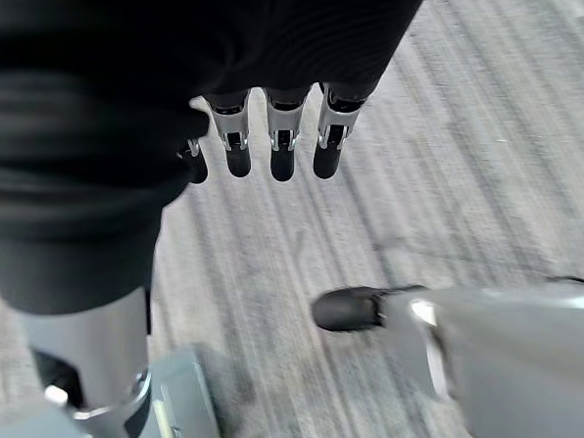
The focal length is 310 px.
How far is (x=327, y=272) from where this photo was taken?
1.617 feet

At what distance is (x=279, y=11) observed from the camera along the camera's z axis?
0.062 metres

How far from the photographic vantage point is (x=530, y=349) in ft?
0.490

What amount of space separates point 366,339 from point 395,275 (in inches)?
4.15

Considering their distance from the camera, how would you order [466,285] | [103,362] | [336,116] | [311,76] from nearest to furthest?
[103,362] < [311,76] < [336,116] < [466,285]

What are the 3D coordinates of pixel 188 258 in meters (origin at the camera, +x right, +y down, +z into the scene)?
(-0.179, 0.067, 0.522)

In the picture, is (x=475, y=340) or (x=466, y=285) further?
(x=466, y=285)

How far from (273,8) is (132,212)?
1.83 inches

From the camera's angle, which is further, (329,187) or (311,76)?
(329,187)

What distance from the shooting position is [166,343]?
50.7 centimetres

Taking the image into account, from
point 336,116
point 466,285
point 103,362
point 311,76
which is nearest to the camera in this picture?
point 103,362

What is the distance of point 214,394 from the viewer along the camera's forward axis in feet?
1.579

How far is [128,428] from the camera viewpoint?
0.068 metres

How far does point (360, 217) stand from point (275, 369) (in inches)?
10.83

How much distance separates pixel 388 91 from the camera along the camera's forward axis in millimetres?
533

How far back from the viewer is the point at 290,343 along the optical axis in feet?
1.580

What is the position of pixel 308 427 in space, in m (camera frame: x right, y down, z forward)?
(0.024, 0.313, 0.460)

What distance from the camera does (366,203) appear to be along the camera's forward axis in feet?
1.657

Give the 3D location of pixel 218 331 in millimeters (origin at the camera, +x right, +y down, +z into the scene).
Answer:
(-122, 185, 497)

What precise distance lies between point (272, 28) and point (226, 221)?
1.544ft

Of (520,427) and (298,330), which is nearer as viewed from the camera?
(520,427)

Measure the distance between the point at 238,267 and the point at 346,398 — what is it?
0.842 feet

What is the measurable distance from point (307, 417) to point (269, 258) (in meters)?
0.247
